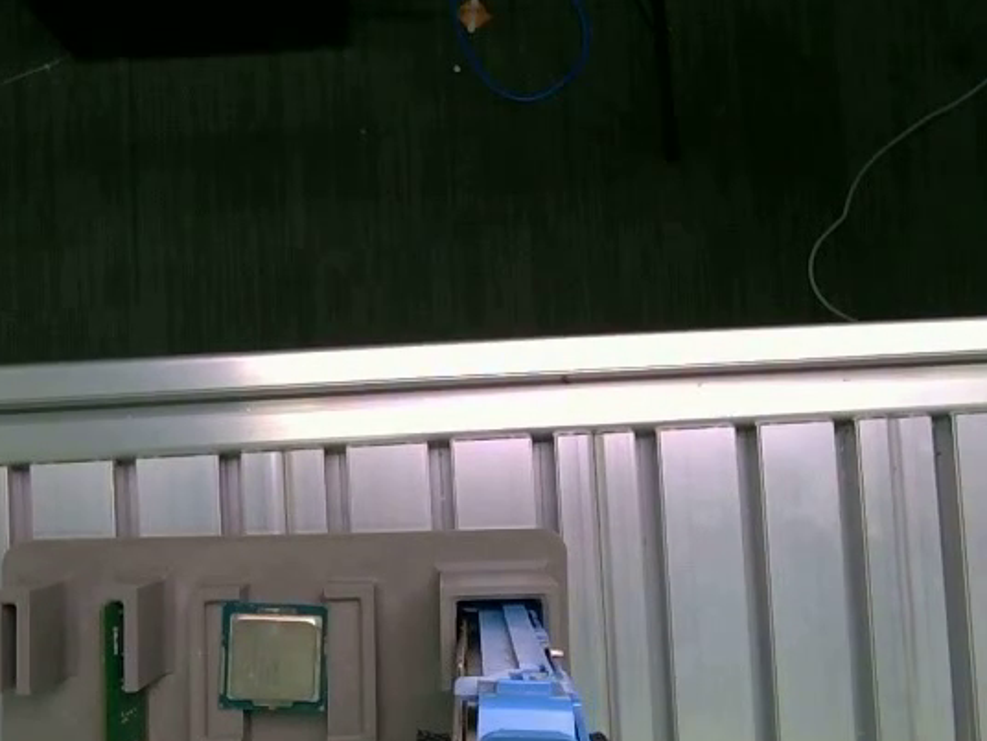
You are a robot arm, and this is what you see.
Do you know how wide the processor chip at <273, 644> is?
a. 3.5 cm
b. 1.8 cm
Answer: a
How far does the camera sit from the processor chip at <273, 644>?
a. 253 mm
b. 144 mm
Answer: a
